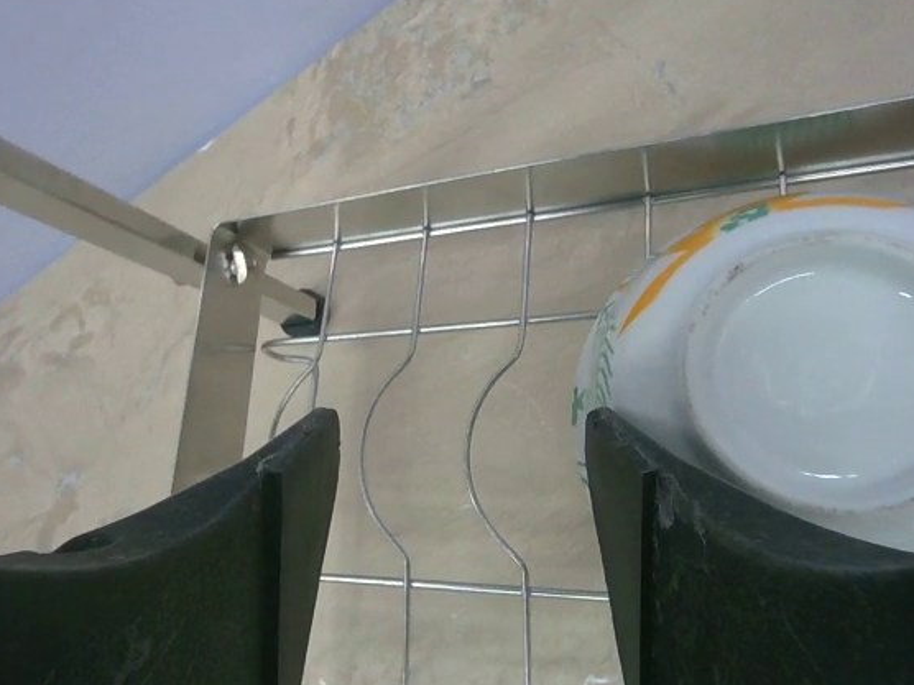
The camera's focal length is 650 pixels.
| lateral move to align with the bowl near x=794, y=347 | Right: 6 cm. |
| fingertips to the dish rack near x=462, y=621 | 12 cm. |
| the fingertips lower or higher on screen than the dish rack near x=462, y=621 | Higher. |
